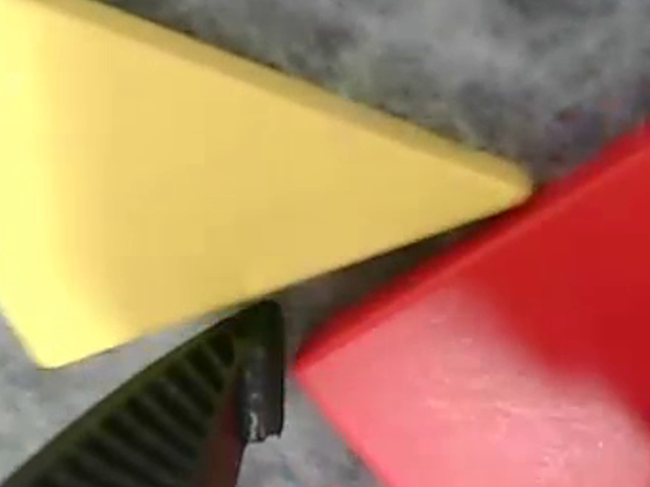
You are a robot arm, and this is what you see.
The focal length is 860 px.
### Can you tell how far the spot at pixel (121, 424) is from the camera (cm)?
about 10.1 centimeters

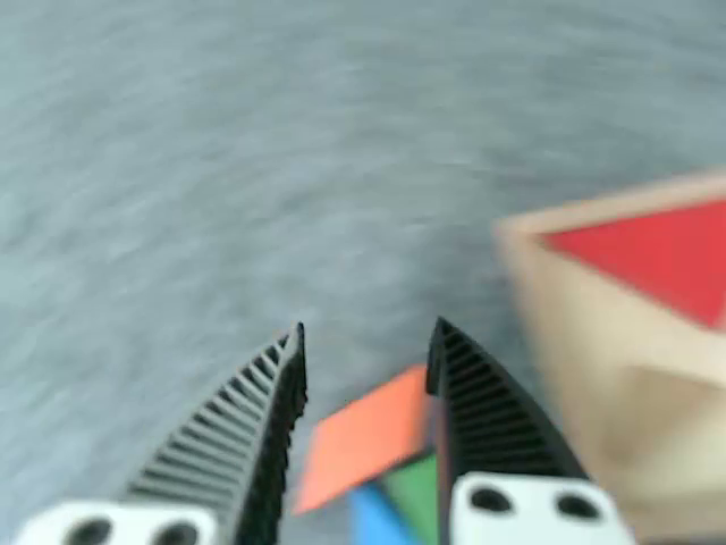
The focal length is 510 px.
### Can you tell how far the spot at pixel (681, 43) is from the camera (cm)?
about 20.8 centimeters

